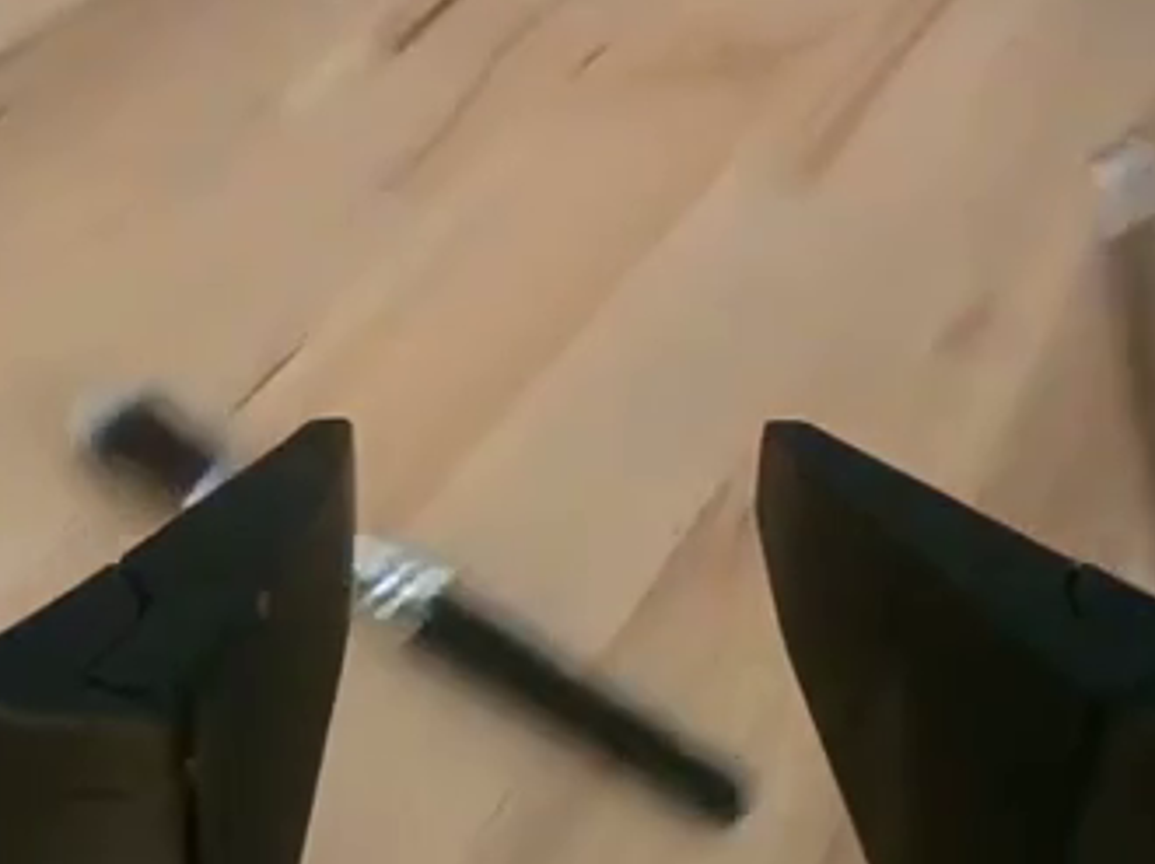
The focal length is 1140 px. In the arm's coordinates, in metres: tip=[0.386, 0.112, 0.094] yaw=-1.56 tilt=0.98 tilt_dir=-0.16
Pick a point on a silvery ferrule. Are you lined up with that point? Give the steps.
Silvery ferrule: pixel (400, 582)
Going straight down, the gripper lands at: (365, 735)
Offset right in the picture ≈ 0.004 m
Offset up in the picture ≈ 0.027 m
Picture right, in the arm's axes = (cos(yaw), sin(yaw)) = (cos(-1.56), sin(-1.56)) = (0.011, -1.000)
Picture up, in the arm's axes = (-sin(yaw), cos(yaw)) = (1.000, 0.011)
Move = offset right * picture right + offset up * picture up = 0.004 * (0.011, -1.000) + 0.027 * (1.000, 0.011) = (0.027, -0.004) m
Goal = tip + move = (0.386, 0.112) + (0.027, -0.004) = (0.413, 0.108) m
Length of the move = sqrt(0.027^2 + (-0.004)^2) = 0.027 m
Lined up (within 0.02 m)? 0.027 >= 0.02, so no
